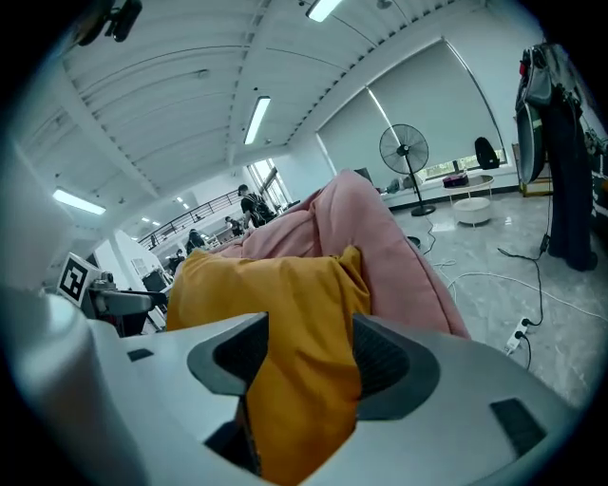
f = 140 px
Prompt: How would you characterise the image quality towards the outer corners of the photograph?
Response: The corners are darkened by heavy vignetting.

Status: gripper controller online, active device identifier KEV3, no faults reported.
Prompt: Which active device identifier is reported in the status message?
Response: KEV3

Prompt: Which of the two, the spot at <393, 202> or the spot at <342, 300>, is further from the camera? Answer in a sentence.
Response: For the spot at <393, 202> versus the spot at <342, 300>, the deeper object is the spot at <393, 202>.

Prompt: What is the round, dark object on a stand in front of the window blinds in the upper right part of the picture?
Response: It is a pedestal fan.

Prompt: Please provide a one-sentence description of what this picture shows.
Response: A gripper holds a mustard-yellow fabric item in front of a pink padded item, with a bright, high-ceilinged indoor workspace in the background.

